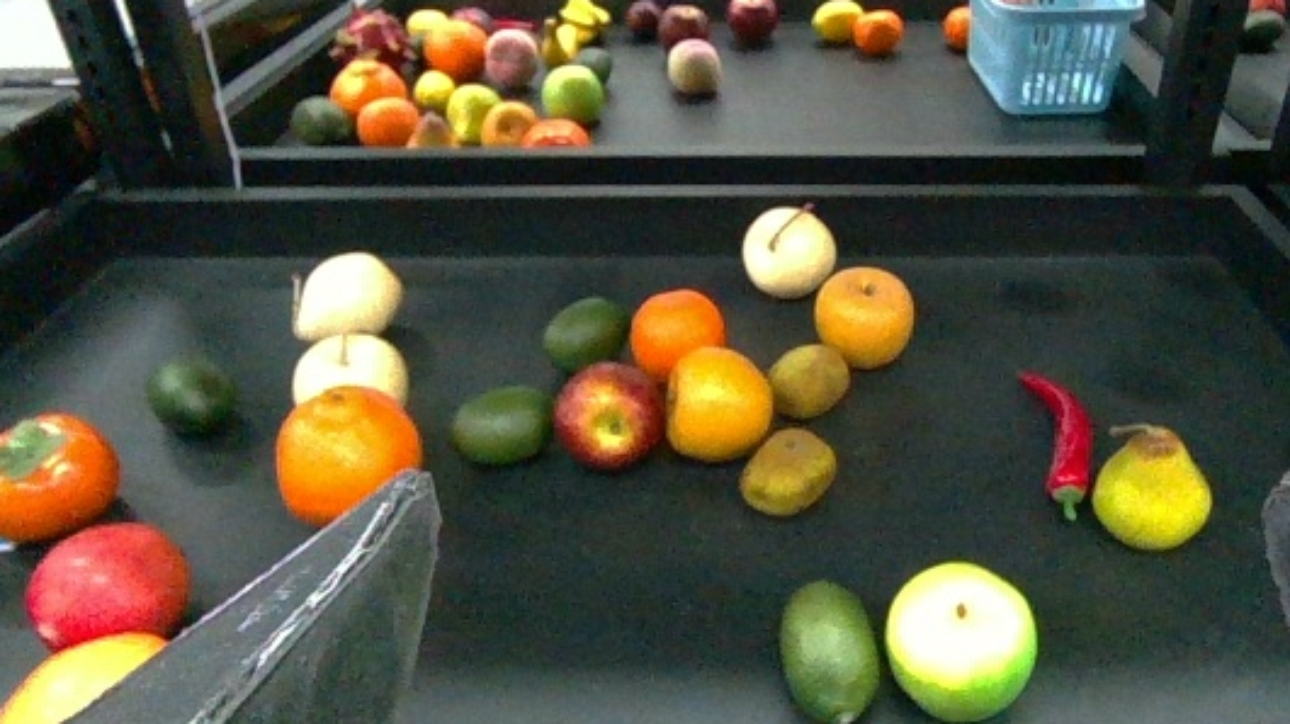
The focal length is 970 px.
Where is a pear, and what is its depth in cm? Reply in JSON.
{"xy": [353, 295], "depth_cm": 84.1}
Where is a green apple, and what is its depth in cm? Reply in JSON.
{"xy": [955, 628], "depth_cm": 53.2}
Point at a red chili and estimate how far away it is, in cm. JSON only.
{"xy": [1075, 433], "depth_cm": 73.5}
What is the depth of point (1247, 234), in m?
0.951
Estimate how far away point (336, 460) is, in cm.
63.7
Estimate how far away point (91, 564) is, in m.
0.560
